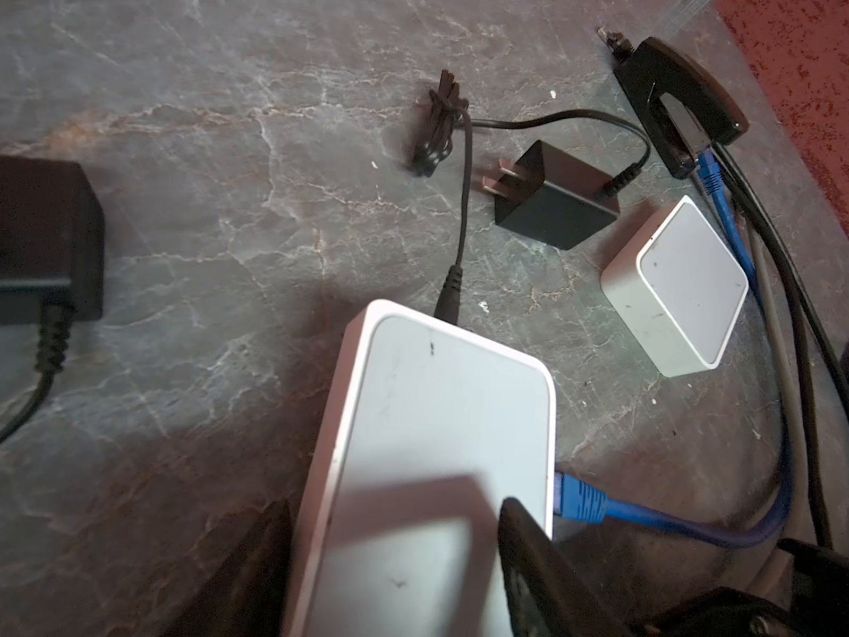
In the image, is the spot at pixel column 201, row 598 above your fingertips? No.
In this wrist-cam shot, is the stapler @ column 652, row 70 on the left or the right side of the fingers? Right.
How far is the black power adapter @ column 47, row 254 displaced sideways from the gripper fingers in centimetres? Left 8 cm.
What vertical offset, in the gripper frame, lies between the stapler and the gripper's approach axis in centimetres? Up 12 cm.
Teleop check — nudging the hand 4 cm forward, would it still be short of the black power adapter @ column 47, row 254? No.
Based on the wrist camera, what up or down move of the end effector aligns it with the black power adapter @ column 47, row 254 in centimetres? Up 6 cm.
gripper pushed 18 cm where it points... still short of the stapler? Yes.
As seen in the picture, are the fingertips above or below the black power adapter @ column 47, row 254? Below.
